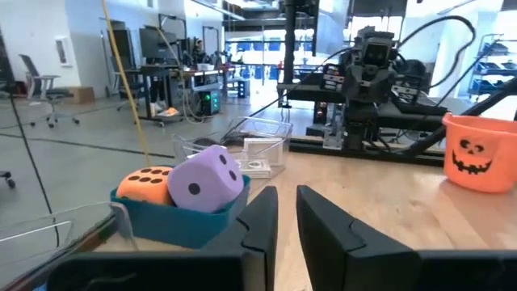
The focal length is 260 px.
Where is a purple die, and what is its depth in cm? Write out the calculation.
Pixel: (205, 182)
Opposite edges: (174, 201), (237, 164)
Span in pixels = sqrt((237 - 174)**2 + (201 - 164)**2) = 73 px
Actual span ~ 10.4 cm
Distance = focal length * actual span / span in pixels = 260 * 10.4 / 73 = 37.0 cm
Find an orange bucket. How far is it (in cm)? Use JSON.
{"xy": [480, 162], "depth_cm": 50.2}
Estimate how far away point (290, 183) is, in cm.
56.3
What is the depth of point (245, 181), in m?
0.427
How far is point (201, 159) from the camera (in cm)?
34.8
